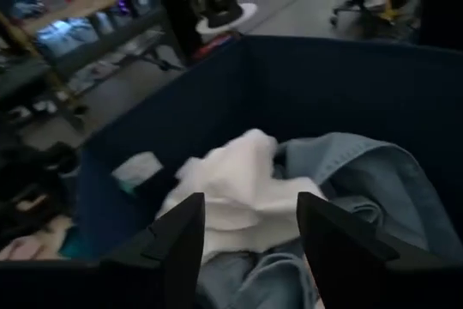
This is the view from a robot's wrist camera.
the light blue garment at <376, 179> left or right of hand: right
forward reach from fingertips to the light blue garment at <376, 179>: 14.1 centimetres
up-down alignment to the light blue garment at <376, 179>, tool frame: down: 5.8 centimetres
